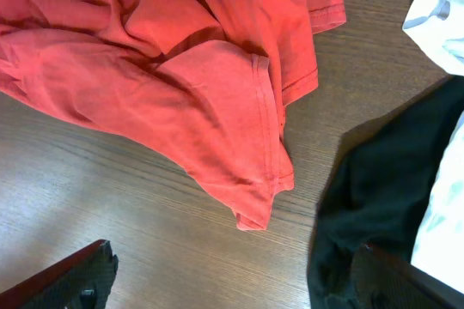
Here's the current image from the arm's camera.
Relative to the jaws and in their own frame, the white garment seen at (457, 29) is 0.175 m right, 0.070 m up and 0.168 m forward.
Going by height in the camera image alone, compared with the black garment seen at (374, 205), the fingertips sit lower.
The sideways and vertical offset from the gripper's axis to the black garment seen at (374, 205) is 0.124 m right and 0.072 m down.
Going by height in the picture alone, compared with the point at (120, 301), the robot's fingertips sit higher.
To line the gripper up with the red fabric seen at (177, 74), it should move 0.056 m left and 0.029 m up.
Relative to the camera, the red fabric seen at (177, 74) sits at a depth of 0.273 m.
